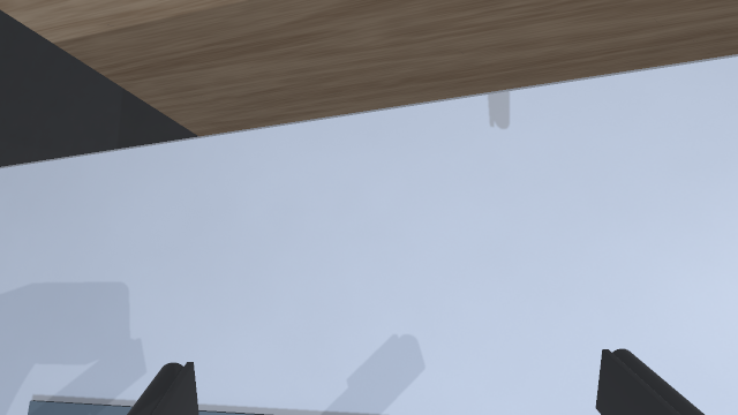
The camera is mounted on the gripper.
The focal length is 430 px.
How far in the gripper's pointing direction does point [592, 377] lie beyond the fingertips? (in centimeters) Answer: Roughly 5.1 cm.
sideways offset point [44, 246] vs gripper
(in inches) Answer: Left by 6.6 in.
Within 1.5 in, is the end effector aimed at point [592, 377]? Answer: No.
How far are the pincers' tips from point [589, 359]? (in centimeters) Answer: Roughly 9.6 cm.
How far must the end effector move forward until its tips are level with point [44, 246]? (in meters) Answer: Roughly 0.135 m.
